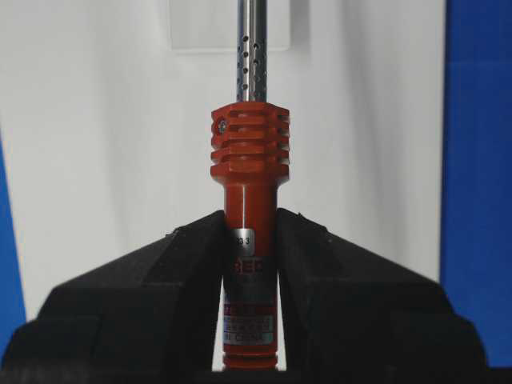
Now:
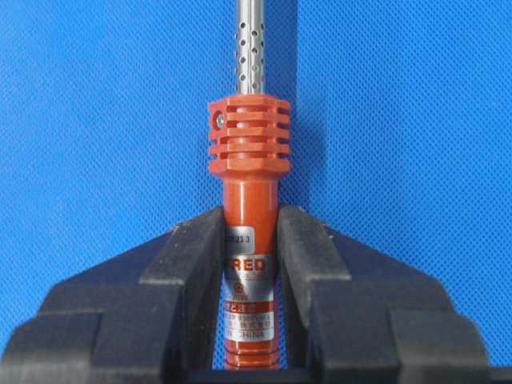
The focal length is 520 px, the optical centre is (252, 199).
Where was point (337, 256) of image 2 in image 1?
on the gripper
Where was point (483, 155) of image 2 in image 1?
out of view
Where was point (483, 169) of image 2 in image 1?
out of view
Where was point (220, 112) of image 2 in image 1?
moved
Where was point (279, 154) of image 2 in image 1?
moved
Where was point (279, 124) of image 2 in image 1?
moved
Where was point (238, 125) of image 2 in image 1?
moved
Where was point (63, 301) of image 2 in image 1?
on the gripper
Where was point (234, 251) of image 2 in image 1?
moved
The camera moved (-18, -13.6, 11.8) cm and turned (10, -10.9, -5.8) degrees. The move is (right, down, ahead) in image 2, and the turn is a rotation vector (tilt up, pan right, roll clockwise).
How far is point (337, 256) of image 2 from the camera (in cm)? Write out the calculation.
Match in image 1: it moves with the camera, so can't triangulate
Depth: about 10.1 cm
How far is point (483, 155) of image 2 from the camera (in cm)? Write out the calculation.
Match in image 1: out of view, so can't triangulate
Depth: about 15.4 cm
